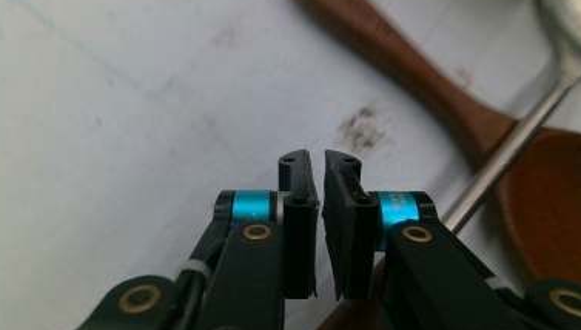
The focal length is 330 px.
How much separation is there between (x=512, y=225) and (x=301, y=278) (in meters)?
0.087

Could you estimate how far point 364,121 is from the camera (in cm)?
14.1

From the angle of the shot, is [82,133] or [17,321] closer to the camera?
[17,321]

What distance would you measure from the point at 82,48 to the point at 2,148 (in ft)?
0.170

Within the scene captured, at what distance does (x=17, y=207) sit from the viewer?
0.121 m

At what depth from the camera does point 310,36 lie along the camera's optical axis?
0.151 metres

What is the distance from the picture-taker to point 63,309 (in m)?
0.113

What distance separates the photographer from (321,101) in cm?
14.2

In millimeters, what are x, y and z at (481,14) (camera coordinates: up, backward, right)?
(72, -161, 92)

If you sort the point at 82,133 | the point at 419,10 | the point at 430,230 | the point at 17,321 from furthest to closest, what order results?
1. the point at 419,10
2. the point at 82,133
3. the point at 17,321
4. the point at 430,230

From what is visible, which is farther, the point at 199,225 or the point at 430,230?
the point at 199,225

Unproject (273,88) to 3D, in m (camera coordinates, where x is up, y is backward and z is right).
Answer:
(0.033, -0.142, -0.007)

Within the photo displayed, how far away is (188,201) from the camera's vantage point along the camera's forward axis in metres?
0.126

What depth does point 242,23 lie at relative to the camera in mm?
150

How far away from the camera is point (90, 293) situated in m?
0.115

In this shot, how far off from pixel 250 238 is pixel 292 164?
0.031 metres

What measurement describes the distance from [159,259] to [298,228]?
0.227ft

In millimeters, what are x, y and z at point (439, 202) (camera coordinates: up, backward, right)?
(-15, -133, 59)

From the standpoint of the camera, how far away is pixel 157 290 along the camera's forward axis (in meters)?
0.055

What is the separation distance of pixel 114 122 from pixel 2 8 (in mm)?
79

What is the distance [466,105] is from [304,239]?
0.309ft

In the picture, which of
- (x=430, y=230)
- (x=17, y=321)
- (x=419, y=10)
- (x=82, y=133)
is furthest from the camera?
(x=419, y=10)

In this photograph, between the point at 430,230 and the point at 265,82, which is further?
the point at 265,82
